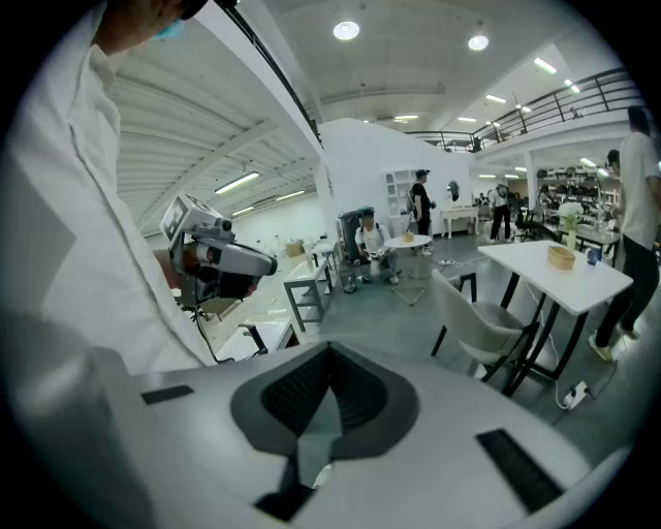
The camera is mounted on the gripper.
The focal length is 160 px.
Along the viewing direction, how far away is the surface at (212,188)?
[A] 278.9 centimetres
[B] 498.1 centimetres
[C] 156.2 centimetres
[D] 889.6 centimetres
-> A
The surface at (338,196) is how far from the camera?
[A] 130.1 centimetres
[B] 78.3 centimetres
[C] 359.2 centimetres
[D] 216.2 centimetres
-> C
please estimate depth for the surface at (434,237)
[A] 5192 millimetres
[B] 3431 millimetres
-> B
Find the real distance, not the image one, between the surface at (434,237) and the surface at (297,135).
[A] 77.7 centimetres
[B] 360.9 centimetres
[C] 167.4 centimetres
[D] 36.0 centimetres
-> B
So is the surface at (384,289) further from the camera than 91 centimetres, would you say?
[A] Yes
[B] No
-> A
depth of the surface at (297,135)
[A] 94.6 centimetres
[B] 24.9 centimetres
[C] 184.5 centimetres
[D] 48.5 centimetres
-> C
